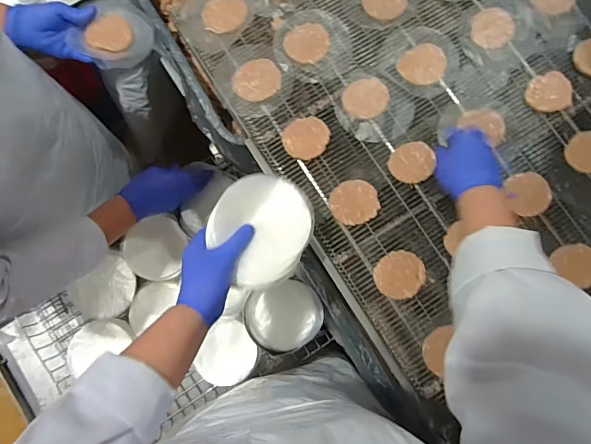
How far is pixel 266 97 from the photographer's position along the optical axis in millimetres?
661

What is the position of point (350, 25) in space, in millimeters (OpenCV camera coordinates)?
(89, -316, 682)

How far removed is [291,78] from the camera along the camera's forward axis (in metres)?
0.66

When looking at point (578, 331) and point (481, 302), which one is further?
point (481, 302)

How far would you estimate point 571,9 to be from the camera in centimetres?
67.4

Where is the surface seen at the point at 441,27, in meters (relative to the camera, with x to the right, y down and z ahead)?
(0.239, -0.318, 0.695)

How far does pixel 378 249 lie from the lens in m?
0.62

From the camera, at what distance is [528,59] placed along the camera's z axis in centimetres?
67.6

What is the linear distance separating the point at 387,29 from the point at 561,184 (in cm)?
35.8

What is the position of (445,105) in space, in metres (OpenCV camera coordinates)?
(0.235, -0.181, 0.664)

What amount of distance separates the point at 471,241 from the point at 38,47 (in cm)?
74.7

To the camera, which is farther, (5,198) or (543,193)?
(543,193)

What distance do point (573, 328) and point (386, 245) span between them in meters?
0.28

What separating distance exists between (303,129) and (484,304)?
36.6 cm

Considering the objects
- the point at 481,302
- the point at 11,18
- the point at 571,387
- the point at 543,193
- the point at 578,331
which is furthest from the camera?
the point at 11,18

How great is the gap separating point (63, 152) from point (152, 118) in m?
0.52

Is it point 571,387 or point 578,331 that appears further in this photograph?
point 578,331

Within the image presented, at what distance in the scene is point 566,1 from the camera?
0.67m

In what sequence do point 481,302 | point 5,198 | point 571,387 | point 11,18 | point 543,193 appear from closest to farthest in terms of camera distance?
point 571,387 → point 481,302 → point 5,198 → point 543,193 → point 11,18

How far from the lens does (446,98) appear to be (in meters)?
0.66

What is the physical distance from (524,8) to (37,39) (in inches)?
31.40

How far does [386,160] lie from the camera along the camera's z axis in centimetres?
64.5

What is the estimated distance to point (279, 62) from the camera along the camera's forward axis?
2.183 ft
